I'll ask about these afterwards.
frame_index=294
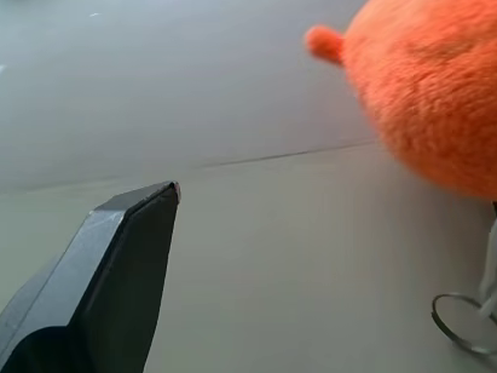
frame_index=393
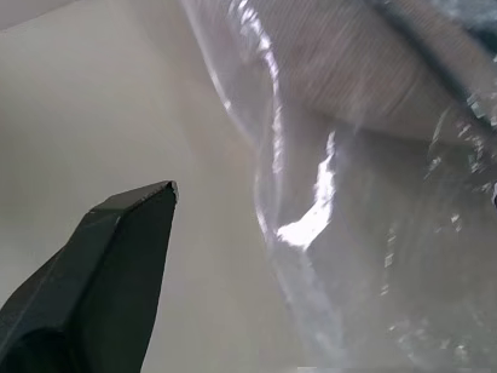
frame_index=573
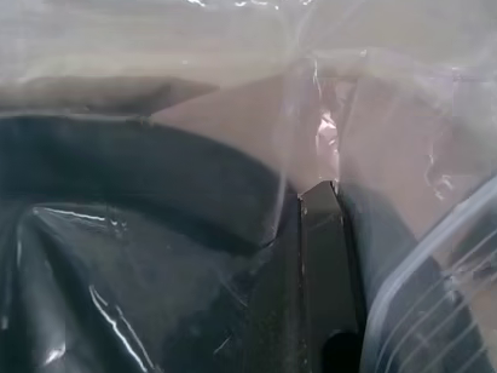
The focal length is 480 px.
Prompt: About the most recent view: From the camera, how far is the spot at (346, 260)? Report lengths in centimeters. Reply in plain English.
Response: Judging by eye, the spot at (346, 260) is 6.9cm from the camera.

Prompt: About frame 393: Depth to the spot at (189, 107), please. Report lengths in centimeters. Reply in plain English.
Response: The image puts the spot at (189, 107) at a depth of 22.0cm.

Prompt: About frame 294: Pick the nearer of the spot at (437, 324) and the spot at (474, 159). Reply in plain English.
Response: From the camera's viewpoint, the closer of the spot at (437, 324) and the spot at (474, 159) is the spot at (474, 159).

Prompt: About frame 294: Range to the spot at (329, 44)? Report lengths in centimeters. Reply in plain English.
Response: The estimated depth of the spot at (329, 44) from the camera is 15.0cm.

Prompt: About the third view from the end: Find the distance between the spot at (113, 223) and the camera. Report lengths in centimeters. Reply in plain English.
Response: The spot at (113, 223) has a depth from the camera of 7.9cm.

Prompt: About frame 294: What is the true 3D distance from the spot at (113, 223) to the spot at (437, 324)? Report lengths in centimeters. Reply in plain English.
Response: The real-world distance between the spot at (113, 223) and the spot at (437, 324) is approximately 8.6cm.

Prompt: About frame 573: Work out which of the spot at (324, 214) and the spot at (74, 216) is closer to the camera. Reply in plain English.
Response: Comparing the spot at (324, 214) and the spot at (74, 216), the smaller distance from the camera belongs to the spot at (324, 214).

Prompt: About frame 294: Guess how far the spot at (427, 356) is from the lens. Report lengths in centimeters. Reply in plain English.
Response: The distance from the camera to the spot at (427, 356) is 11.7cm.

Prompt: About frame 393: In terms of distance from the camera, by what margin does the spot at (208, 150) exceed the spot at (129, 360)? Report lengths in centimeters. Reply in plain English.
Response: Seen from the camera, the spot at (208, 150) lies further off than the spot at (129, 360) by about 12.7cm.

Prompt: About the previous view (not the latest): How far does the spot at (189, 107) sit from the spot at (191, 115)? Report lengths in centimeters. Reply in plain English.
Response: The segment joining the spot at (191, 115) and the spot at (189, 107) has a length of 0.5cm.

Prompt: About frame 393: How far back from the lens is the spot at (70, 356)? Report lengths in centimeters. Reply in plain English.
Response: The spot at (70, 356) is at a depth of 6.4cm.

